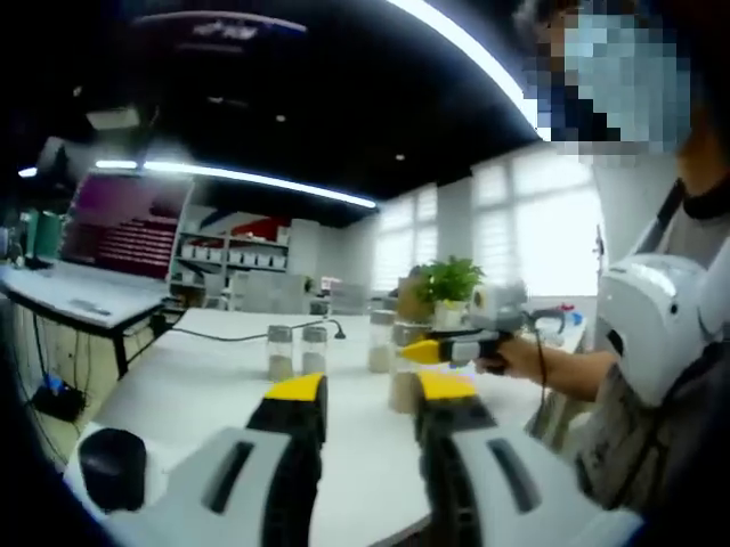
> In the actual world, the potted plant at (448, 283) is how far from pixel (567, 294)? A rough figure will do.
Approximately 1.8 meters.
> The potted plant at (448, 283) — depth? A rough figure will do.
Approximately 1.2 meters.
> quick q: pixel (321, 248) under 2 meters from the cam? Answer yes or no.
No.
> How far does the camera sit from pixel (281, 304)? A rough figure will do.
Approximately 1.7 meters.
> Estimate the distance from the camera to pixel (354, 332). A rough figure will do.
Approximately 0.9 meters.
> distance camera pixel (567, 294)
A rough figure will do.
Approximately 1.8 meters.
